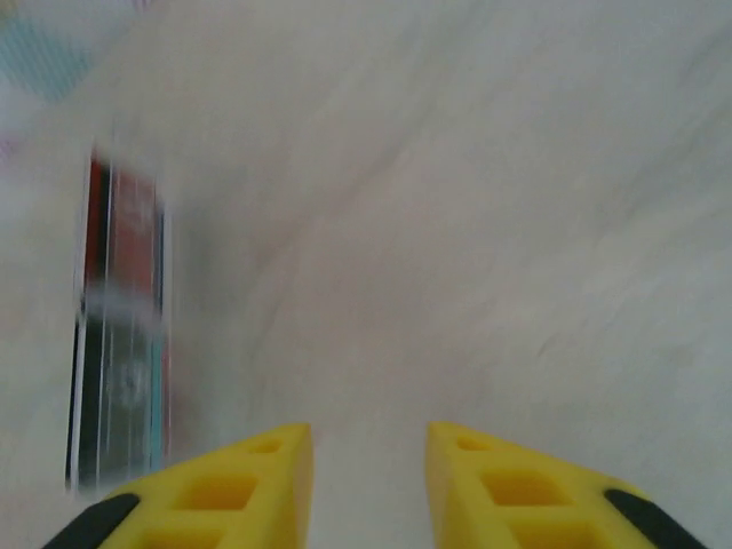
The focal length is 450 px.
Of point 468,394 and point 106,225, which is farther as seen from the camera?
point 106,225

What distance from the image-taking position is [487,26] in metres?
0.251

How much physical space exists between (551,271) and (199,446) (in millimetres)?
256

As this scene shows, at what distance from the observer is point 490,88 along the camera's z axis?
0.798 ft

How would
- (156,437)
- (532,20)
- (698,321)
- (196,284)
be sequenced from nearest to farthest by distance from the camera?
(698,321), (532,20), (156,437), (196,284)

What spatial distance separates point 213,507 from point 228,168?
310 millimetres

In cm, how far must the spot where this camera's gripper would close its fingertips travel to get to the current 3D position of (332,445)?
17.5

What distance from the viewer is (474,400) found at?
21.8 cm

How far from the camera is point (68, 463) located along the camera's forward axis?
22.8 centimetres

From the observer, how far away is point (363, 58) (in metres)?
0.295

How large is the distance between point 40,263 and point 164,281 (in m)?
0.280

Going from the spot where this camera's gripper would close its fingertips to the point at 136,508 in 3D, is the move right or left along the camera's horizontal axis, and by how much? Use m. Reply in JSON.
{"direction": "left", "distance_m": 0.032}

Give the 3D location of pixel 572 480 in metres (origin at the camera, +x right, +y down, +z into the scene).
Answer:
(0.031, 0.030, 0.066)

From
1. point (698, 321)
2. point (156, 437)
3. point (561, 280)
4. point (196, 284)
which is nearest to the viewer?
point (698, 321)

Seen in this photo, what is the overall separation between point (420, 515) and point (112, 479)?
0.543ft

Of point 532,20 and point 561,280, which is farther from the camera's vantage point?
point 532,20

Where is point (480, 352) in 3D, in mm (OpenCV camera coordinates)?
(59, 38, 220)

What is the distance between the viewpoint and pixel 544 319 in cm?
20.8

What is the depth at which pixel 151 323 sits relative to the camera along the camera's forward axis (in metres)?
0.288

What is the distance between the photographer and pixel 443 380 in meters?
0.228

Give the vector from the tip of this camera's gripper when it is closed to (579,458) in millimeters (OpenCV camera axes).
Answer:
(92, 43, 98)

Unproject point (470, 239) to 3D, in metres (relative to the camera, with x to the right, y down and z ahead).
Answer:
(0.057, -0.019, 0.234)

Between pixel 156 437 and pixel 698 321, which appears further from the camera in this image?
pixel 156 437

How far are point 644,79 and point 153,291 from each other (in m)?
0.300

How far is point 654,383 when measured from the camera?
181mm

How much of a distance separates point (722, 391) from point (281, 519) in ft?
0.599

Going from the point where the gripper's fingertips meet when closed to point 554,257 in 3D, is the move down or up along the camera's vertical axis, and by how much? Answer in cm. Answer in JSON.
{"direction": "up", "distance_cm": 4.4}
